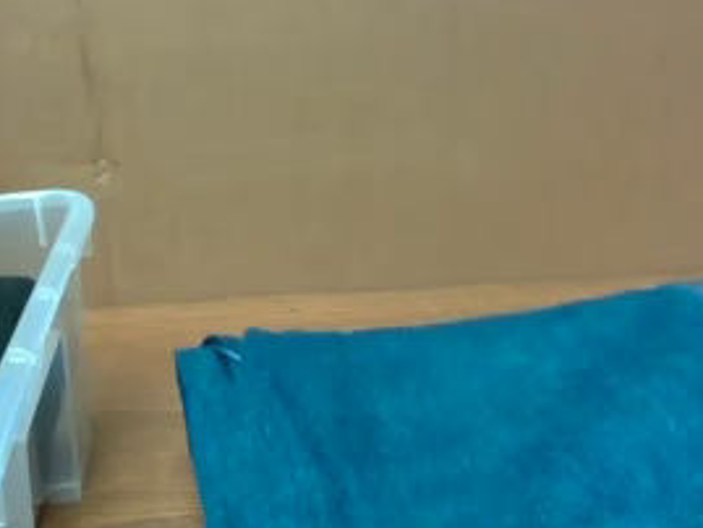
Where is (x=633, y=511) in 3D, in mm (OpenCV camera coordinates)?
(93, 85, 306)

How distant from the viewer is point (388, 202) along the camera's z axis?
0.630 meters

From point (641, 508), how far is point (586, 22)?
0.386 m

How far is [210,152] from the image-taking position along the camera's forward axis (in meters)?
0.602

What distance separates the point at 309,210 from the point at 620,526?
37.0cm

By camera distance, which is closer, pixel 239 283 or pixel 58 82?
pixel 58 82

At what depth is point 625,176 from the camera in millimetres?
645

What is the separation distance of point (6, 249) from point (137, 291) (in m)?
0.207

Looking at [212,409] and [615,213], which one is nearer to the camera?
[212,409]

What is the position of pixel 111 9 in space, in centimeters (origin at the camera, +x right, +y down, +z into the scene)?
(-16.1, -17.0, 56.0)

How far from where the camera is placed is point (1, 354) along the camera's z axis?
0.341 metres

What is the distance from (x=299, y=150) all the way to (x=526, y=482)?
0.336 m

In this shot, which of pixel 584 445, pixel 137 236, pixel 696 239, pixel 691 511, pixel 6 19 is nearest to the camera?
pixel 691 511

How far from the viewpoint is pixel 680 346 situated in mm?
409

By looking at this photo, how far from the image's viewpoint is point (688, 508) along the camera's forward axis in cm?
30.8

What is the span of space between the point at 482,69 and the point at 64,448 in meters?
0.378

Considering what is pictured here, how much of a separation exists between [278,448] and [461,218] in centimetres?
34.3

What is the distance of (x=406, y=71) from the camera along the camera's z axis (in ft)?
1.971

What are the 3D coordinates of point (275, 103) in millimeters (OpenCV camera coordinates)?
(-55, -110, 596)

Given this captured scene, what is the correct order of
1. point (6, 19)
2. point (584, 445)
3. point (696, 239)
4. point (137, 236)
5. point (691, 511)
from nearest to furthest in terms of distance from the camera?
point (691, 511), point (584, 445), point (6, 19), point (137, 236), point (696, 239)

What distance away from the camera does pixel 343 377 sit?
1.357ft

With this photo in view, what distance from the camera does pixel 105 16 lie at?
22.09 inches
